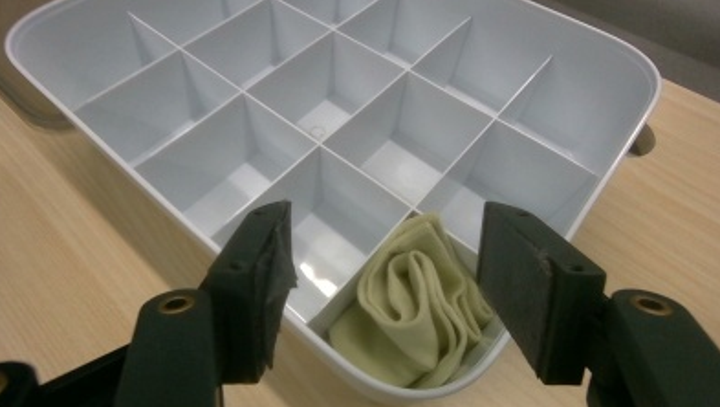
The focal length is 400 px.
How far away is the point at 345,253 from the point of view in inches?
9.29

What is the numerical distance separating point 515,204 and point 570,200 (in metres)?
0.037

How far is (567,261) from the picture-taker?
0.237ft

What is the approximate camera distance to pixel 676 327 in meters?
0.060

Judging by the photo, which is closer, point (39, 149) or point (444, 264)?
point (444, 264)

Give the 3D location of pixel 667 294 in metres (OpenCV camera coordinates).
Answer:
(0.178, 0.052, 0.233)

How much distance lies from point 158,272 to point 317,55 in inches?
6.70

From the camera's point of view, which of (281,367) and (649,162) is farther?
(649,162)

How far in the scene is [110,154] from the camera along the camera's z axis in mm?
176

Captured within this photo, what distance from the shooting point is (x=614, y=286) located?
9.22 inches

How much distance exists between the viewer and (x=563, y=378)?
7.4cm

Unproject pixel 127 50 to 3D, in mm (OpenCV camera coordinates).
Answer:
(-167, -110, 279)

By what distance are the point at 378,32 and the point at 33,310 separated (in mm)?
290

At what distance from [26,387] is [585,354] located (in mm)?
88

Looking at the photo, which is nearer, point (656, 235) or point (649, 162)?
point (656, 235)

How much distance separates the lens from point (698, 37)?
152.9cm

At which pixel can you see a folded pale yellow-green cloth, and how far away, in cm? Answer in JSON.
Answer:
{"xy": [420, 303], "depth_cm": 16.0}

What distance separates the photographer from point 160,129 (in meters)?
0.271
